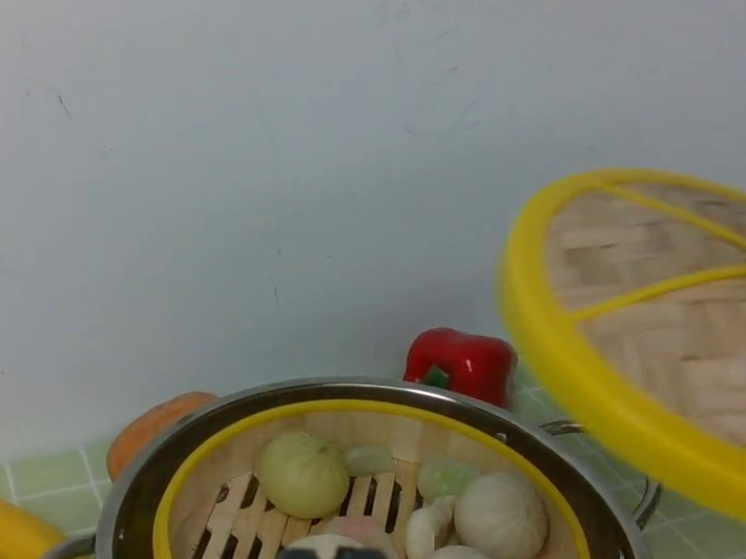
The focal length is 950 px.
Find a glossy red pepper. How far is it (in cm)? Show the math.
Position in the image: (463, 358)
Edge pixels: (410, 348), (511, 376)
Size in the image = sqrt((511 - 410)**2 + (376 - 348)**2) = 105 px
Real size ~ 7.1 cm
Depth = focal length * real size / size in the image = 950 * 7.1 / 105 = 64.2 cm
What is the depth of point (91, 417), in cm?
61.8
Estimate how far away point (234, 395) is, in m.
0.553
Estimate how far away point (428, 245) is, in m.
0.653
